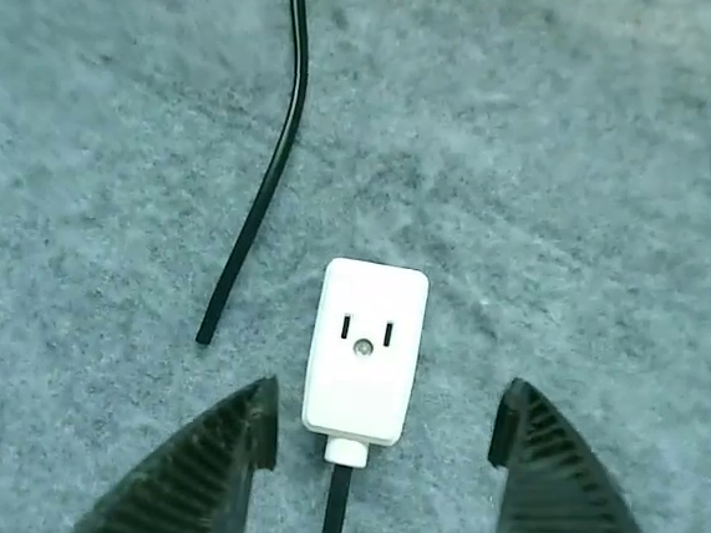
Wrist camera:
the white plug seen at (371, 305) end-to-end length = 6 cm
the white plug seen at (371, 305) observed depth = 16 cm
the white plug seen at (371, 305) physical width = 3 cm
